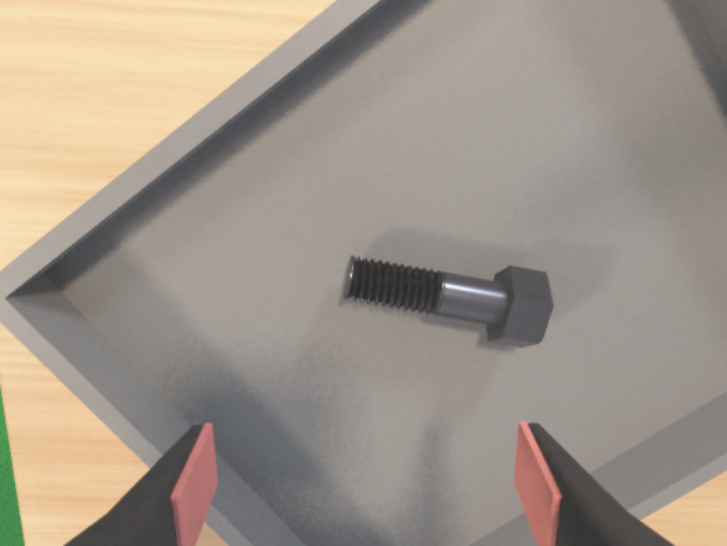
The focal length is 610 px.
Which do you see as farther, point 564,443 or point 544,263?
point 564,443

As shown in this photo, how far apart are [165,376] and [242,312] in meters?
0.039

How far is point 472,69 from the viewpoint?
201 millimetres

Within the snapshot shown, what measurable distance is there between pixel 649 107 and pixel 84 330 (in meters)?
0.208

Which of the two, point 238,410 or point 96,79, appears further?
point 238,410

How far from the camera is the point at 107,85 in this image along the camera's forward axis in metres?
0.200

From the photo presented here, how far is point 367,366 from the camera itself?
231 millimetres

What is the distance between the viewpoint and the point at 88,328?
0.713ft

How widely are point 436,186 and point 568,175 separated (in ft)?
0.150

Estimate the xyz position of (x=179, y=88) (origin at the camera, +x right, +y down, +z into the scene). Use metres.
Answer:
(-0.060, -0.060, 0.201)

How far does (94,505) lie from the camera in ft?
0.811

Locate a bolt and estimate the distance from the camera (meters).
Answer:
(461, 297), 0.203 meters

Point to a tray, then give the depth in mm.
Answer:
[467,172], 211 mm

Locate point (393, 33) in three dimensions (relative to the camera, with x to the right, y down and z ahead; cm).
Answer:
(1.0, -7.6, 19.7)

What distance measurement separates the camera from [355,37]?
0.197 metres

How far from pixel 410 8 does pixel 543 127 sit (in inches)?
2.29

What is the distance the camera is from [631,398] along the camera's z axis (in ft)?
0.788

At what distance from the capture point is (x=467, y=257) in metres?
0.220

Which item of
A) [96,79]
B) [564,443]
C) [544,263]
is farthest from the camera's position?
[564,443]
